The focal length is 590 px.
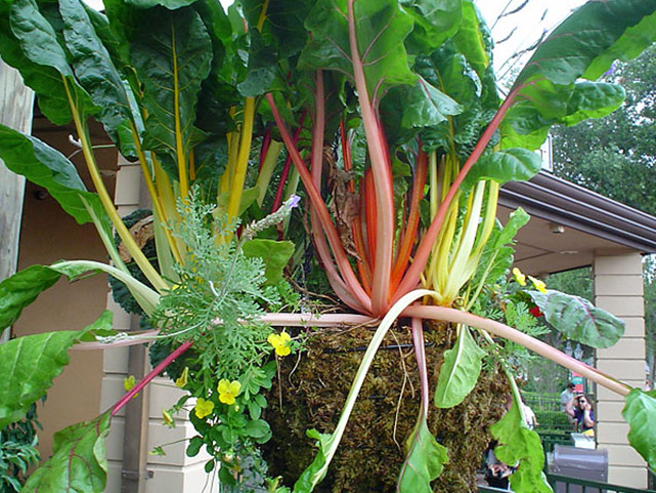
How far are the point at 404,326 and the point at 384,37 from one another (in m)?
0.37

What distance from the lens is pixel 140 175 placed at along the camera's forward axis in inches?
103

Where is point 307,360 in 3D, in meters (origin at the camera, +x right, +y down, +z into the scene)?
(-0.03, 0.15, 0.77)

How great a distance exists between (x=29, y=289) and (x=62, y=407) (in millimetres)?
4066

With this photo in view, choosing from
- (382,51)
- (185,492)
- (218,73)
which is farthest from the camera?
(185,492)

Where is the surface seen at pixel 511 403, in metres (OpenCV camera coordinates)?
(0.28, 0.24, 0.91)

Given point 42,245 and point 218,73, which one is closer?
point 218,73

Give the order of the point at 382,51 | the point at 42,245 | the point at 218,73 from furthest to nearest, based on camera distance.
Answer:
the point at 42,245, the point at 218,73, the point at 382,51

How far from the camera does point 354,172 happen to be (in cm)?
88

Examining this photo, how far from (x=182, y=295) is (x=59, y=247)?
4167mm

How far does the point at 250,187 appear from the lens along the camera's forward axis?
0.99 meters

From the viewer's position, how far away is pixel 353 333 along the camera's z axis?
30.3 inches

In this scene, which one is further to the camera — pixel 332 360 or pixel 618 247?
pixel 618 247

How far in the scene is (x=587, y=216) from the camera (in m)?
4.37

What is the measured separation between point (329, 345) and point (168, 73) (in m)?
0.42

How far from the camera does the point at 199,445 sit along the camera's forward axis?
33.1 inches

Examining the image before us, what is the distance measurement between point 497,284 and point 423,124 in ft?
1.30

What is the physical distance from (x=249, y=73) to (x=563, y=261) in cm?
566

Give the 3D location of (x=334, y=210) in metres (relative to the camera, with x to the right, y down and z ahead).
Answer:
(0.01, -0.05, 0.83)

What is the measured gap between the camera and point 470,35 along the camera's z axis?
2.66 ft

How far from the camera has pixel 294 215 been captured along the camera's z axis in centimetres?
97

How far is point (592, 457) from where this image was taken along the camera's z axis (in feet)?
18.1

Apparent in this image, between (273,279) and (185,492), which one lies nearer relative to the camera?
(273,279)
